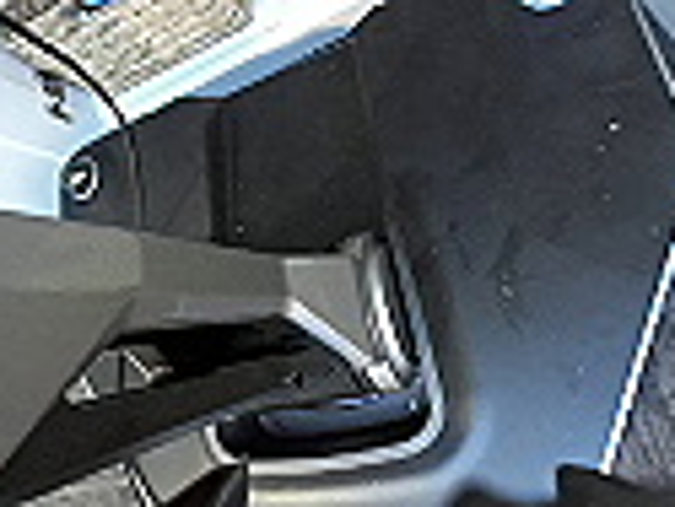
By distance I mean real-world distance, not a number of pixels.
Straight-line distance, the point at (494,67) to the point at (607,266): 20 cm.
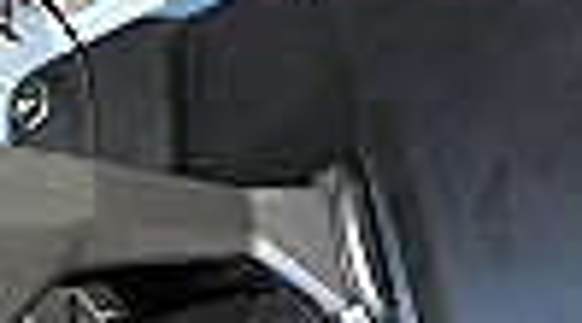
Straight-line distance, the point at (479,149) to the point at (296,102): 19 cm.
